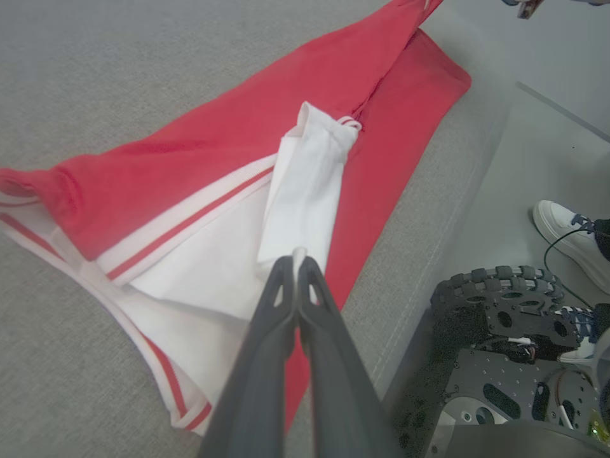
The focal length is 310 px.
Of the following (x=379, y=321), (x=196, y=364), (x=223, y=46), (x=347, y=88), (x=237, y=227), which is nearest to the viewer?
(x=196, y=364)

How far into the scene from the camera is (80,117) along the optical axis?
19.8cm

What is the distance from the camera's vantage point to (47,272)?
150 mm

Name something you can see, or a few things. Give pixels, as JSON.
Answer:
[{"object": "shoe", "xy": [560, 226]}]

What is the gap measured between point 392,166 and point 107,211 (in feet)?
0.649

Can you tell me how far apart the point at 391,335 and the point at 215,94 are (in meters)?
0.216

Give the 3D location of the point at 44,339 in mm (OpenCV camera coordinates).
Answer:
(-118, 50, 137)

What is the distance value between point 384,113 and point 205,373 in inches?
9.51

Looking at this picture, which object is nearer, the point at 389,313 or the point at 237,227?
the point at 237,227

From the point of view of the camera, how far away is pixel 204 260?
0.488 ft

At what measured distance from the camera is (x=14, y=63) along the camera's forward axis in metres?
0.212

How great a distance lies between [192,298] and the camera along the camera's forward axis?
14.0 centimetres

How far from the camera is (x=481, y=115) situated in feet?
1.127

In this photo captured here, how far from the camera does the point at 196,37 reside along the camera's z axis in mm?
278

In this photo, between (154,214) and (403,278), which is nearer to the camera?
(154,214)

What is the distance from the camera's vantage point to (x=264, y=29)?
12.32 inches

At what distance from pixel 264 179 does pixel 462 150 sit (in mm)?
222

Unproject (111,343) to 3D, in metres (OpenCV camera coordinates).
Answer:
(-0.091, 0.054, 0.145)
